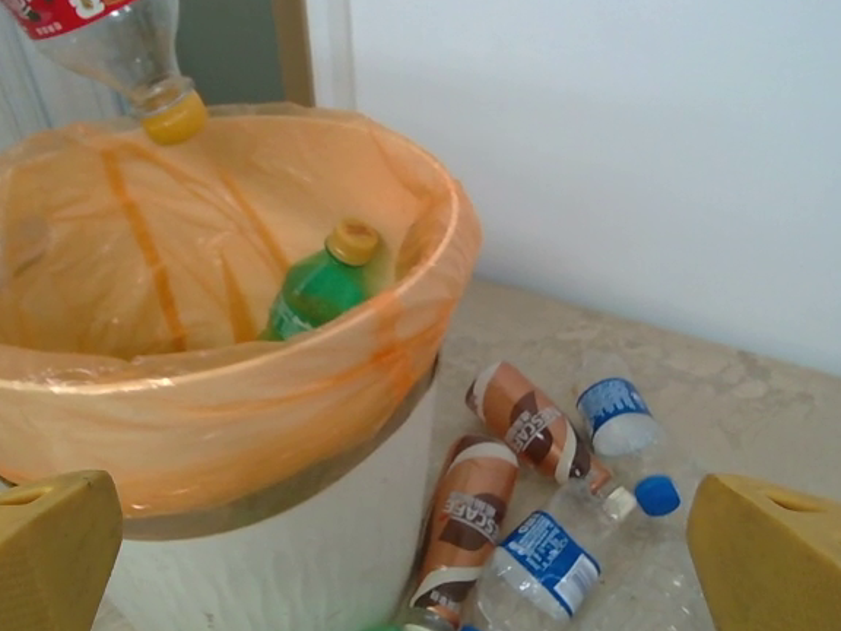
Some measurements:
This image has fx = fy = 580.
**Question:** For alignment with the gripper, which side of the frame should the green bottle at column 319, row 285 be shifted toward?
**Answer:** right

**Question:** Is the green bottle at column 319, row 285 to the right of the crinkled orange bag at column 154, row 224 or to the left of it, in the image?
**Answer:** right

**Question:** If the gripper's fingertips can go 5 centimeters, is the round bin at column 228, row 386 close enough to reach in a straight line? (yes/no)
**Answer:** No.

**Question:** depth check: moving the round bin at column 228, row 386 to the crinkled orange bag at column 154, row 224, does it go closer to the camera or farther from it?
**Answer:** farther

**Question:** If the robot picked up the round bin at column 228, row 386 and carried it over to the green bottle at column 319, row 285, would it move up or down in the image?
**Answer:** up

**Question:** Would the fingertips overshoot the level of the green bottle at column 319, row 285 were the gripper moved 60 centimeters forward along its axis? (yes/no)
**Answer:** Yes.

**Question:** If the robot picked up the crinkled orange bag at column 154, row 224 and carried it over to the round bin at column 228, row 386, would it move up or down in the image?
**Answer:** down

